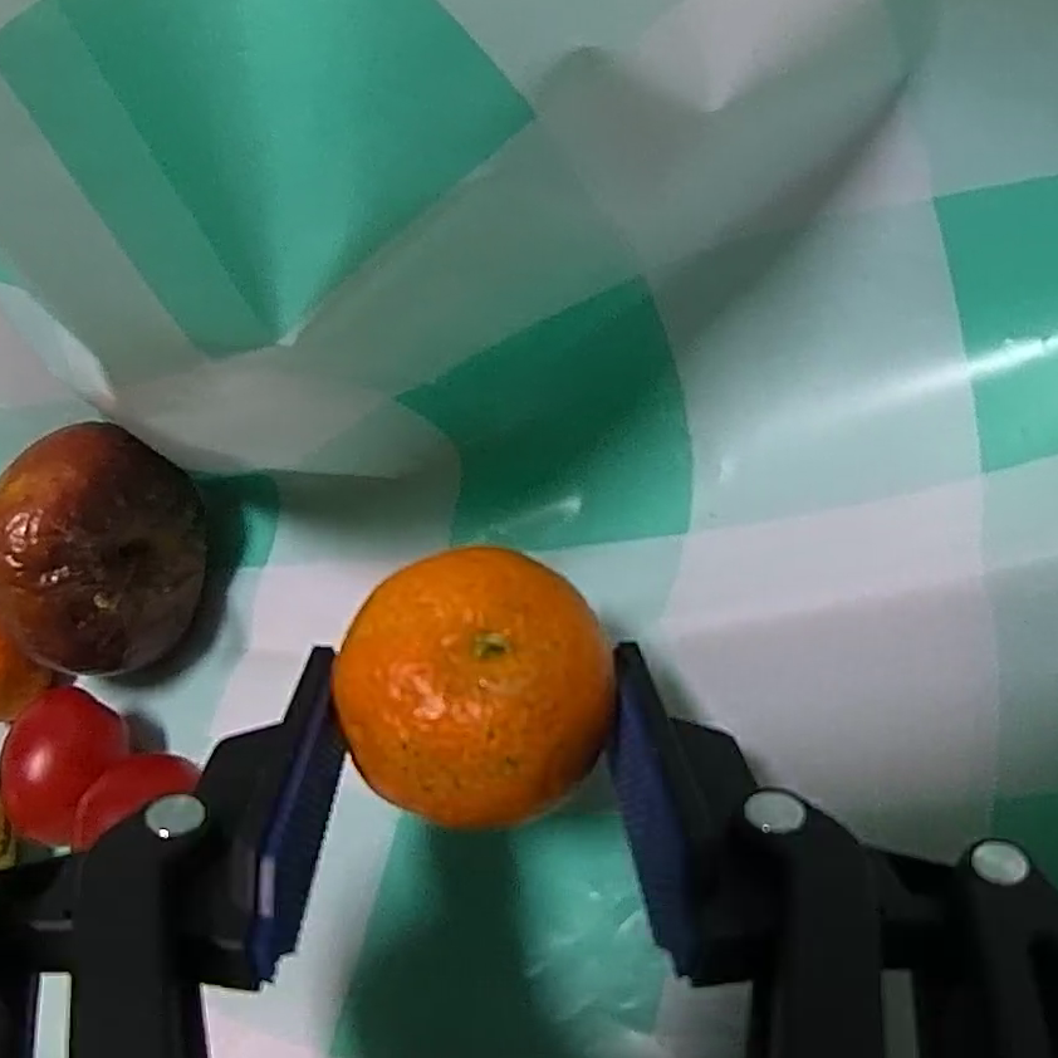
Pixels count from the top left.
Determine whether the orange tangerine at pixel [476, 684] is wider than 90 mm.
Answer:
No
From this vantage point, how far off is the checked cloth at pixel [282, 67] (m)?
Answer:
0.082 m
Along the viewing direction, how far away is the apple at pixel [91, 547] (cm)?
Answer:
16.4 cm
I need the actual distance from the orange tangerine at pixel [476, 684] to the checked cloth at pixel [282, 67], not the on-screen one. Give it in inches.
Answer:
3.2 in
